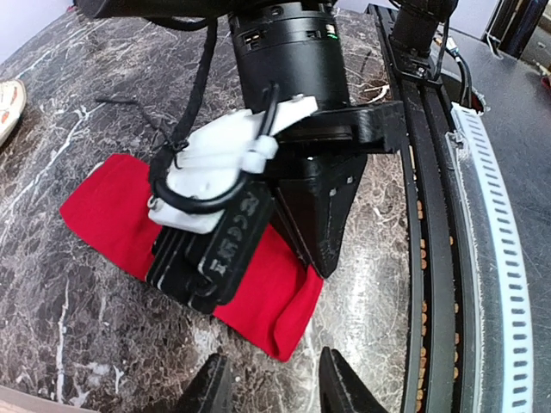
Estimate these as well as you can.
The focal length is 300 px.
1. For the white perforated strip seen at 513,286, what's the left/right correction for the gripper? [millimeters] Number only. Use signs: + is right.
204
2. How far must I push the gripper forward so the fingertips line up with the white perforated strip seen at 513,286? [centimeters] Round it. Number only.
8
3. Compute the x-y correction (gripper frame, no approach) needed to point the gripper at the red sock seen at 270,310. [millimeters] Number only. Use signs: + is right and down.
-1, 45
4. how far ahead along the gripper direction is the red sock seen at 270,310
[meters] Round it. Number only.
0.07
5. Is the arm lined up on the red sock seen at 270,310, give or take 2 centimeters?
No
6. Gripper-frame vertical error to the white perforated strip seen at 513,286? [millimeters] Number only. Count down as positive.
51
